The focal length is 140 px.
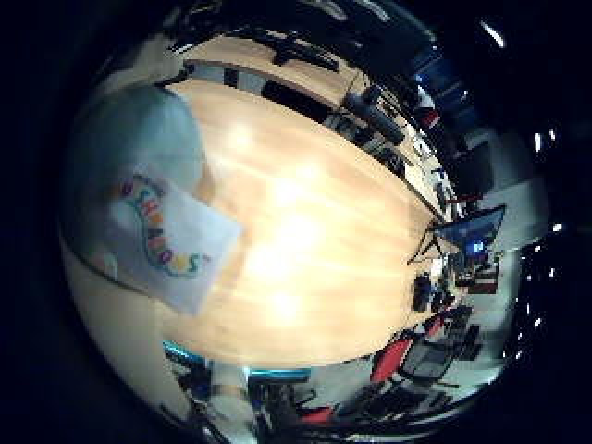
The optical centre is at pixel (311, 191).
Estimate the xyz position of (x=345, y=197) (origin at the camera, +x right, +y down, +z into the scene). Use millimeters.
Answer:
(104, -17, 409)

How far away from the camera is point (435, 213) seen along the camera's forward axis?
0.90m

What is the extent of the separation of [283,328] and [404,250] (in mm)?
513

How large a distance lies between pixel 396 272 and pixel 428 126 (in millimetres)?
3537

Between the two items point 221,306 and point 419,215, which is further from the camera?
point 419,215

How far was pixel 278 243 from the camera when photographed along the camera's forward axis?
298mm

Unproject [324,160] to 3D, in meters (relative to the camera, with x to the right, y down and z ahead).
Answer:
(0.043, -0.130, 0.412)

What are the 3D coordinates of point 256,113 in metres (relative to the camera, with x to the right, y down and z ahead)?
(-0.163, -0.267, 0.354)

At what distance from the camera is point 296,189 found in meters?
0.35

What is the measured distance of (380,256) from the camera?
1.368 feet

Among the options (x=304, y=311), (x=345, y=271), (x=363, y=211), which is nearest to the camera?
(x=304, y=311)

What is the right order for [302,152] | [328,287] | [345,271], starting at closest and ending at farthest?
[328,287] → [345,271] → [302,152]

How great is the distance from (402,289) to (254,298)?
545mm

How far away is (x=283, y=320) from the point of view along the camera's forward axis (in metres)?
0.25

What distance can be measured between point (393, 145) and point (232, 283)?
71.3cm

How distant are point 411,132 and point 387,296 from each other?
114.3cm

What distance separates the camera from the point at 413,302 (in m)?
0.51

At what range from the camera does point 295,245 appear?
1.026ft

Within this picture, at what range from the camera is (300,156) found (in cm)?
37.9

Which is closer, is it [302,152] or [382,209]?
[302,152]

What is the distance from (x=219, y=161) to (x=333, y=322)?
1.658ft

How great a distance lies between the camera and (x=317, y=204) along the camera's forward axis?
364 millimetres

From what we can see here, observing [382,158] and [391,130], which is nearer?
[391,130]
